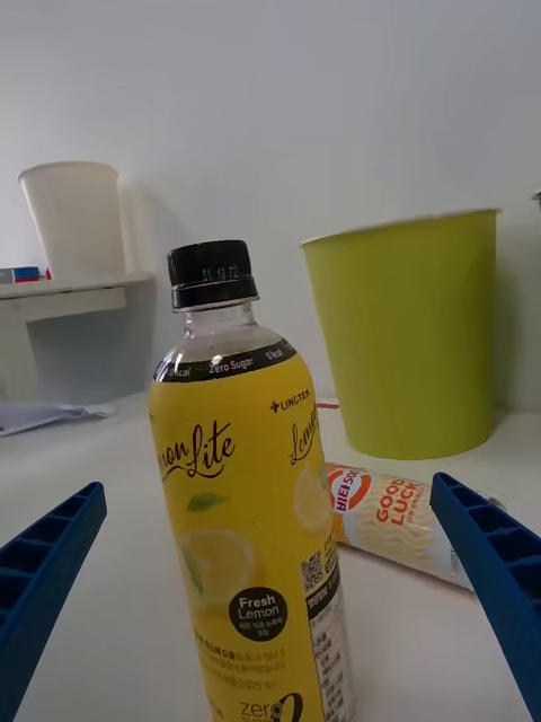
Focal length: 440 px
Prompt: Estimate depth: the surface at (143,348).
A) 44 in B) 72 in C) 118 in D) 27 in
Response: A) 44 in

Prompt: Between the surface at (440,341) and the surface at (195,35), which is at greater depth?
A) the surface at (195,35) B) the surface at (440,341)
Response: A) the surface at (195,35)

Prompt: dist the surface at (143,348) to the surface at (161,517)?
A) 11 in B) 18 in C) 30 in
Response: C) 30 in

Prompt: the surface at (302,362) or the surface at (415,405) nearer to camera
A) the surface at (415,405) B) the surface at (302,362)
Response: B) the surface at (302,362)

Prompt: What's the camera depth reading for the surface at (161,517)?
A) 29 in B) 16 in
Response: B) 16 in

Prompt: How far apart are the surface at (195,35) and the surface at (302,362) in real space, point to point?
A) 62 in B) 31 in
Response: B) 31 in

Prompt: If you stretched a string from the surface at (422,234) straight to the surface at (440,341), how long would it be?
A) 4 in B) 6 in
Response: A) 4 in

